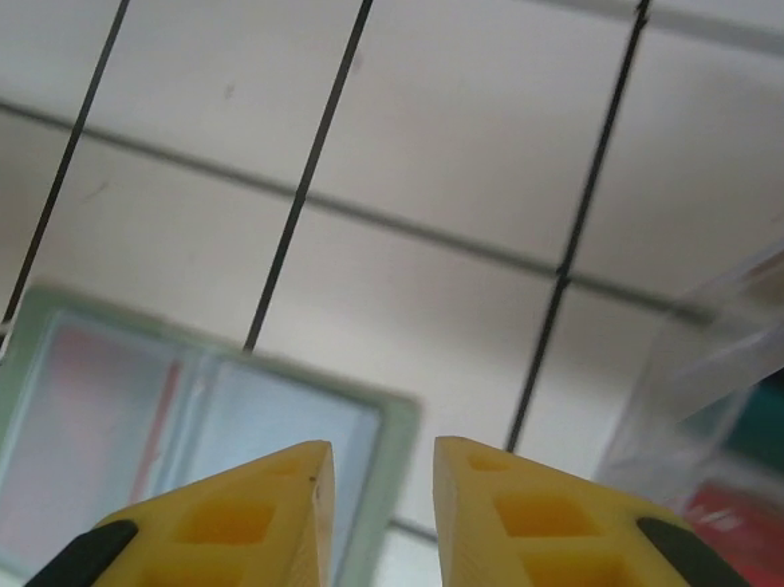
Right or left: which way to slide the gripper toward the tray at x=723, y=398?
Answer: right
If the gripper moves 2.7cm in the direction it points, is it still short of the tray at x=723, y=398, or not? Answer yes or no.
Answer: yes
